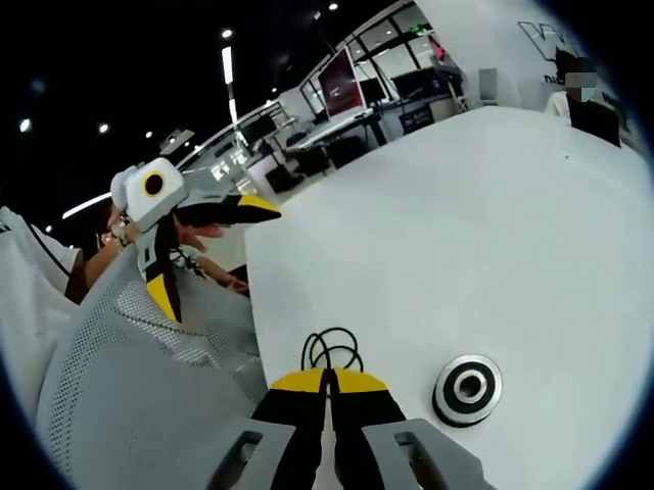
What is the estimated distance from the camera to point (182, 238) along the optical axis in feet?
0.779

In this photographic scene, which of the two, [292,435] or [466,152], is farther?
[466,152]

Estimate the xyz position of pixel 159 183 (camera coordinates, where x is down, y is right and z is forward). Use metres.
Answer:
(-0.086, -0.186, 0.172)

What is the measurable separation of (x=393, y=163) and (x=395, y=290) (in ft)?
1.111

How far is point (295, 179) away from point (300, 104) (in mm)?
2545

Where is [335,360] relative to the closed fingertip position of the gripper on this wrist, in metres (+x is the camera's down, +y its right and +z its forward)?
(0.018, 0.001, 0.034)

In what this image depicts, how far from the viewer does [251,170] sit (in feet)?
10.659

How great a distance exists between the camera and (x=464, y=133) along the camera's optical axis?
1.343 feet

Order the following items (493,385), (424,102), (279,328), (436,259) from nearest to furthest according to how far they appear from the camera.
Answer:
(493,385) → (436,259) → (279,328) → (424,102)

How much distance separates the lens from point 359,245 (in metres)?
0.257

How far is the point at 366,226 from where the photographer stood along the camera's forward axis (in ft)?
0.920

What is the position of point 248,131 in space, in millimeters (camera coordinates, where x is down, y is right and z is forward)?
(-2067, -1274, 2809)

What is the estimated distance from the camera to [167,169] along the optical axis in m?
0.175

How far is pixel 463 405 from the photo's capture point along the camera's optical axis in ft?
0.261

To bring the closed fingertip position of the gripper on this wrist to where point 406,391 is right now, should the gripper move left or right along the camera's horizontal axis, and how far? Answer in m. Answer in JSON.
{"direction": "right", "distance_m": 0.047}

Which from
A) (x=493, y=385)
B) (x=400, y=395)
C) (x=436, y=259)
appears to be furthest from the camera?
(x=436, y=259)

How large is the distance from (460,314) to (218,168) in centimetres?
549.2

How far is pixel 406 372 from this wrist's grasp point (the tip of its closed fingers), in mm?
51

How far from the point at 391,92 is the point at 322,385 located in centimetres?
410.5

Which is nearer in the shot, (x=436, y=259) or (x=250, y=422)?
(x=250, y=422)

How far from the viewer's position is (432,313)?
151 millimetres

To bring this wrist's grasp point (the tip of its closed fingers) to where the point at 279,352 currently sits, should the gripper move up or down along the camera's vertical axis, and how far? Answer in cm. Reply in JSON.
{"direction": "down", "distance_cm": 2.6}

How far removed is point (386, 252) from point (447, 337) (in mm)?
116

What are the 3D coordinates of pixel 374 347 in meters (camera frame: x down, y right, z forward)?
(0.066, 0.035, 0.154)

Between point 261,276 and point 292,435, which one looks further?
point 261,276

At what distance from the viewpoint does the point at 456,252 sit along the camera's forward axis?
0.593 feet

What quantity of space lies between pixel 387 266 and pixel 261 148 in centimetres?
375.8
